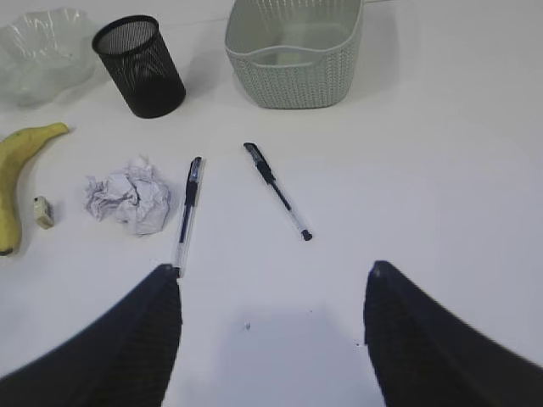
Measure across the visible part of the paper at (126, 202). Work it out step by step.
Physical size ~ 9.1 cm
Edges: (92, 215), (167, 188)
Size in pixels = sqrt((167 - 92)**2 + (215 - 188)**2) = 80 px
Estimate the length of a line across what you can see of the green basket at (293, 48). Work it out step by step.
Physical size ~ 14.4 cm
Edges: (228, 54), (357, 54)
Size in pixels = 357 - 228 = 129 px
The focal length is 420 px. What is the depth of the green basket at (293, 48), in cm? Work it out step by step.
Depth = focal length * physical size / size in pixels = 420 * 14.4 / 129 = 46.9 cm
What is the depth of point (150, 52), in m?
0.493
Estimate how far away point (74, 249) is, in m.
0.453
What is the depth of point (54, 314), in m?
0.410
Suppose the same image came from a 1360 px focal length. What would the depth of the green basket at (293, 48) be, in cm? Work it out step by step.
Depth = focal length * physical size / size in pixels = 1360 * 14.4 / 129 = 151.8 cm
